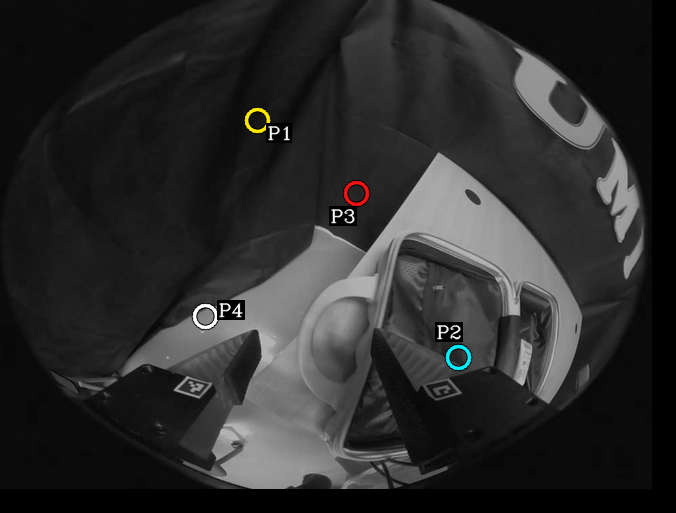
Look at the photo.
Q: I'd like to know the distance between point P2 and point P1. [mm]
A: That's roughly 566 mm.
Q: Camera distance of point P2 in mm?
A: 186 mm or so.
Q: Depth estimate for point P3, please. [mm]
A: 819 mm from the camera.
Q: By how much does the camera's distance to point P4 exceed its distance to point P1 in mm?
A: About 388 mm.
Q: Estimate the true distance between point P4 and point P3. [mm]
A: Best guess: 842 mm.
